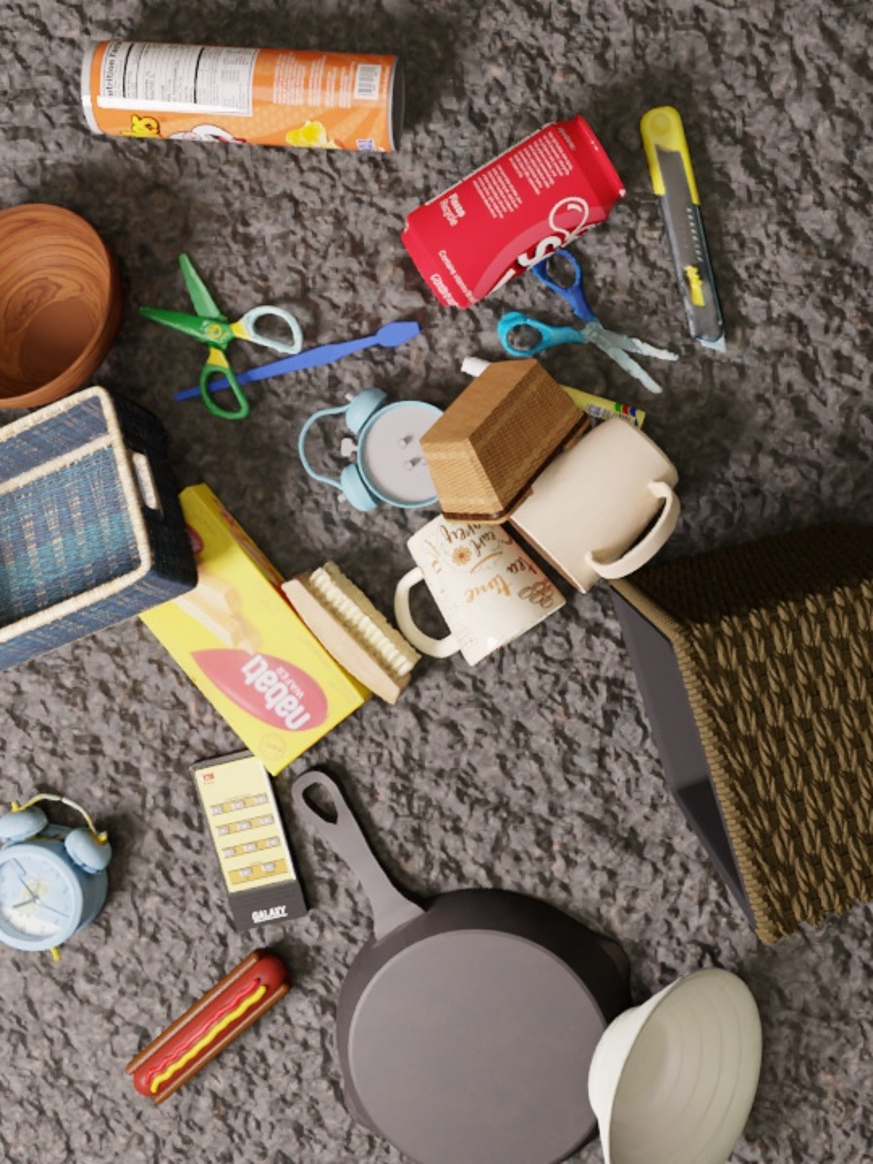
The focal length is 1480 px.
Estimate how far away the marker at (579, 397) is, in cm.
104.4
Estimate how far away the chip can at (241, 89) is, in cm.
101.4
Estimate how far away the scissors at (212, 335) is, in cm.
105.8
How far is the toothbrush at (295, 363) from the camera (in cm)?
106.4
